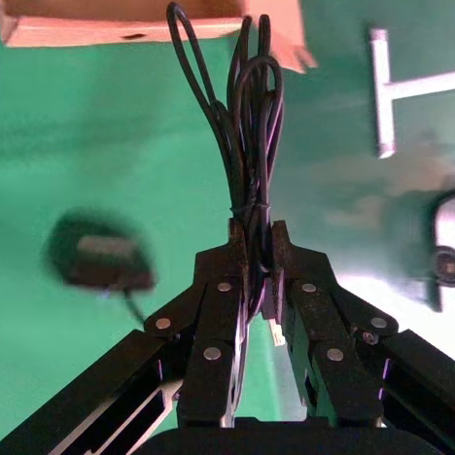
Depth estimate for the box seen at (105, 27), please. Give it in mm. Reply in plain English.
Measured from the camera, the box seen at (105, 27) is 281 millimeters away.
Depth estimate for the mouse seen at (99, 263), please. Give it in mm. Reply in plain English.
Measured from the camera, the mouse seen at (99, 263) is 346 millimeters away.
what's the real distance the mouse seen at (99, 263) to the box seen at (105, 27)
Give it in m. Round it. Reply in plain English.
The direct distance between the mouse seen at (99, 263) and the box seen at (105, 27) works out to 0.18 meters.
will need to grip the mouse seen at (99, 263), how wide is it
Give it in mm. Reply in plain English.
For the mouse seen at (99, 263), the width is 59 millimeters.
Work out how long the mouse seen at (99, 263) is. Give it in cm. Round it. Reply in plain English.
In real life, the mouse seen at (99, 263) is about 9 centimeters long.
